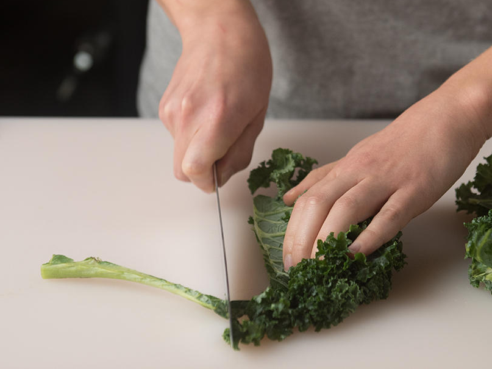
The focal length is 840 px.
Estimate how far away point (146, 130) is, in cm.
95.0
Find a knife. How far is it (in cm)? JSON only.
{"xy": [225, 259], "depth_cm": 66.9}
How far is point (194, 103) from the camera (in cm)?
76.9
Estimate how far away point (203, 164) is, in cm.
75.2
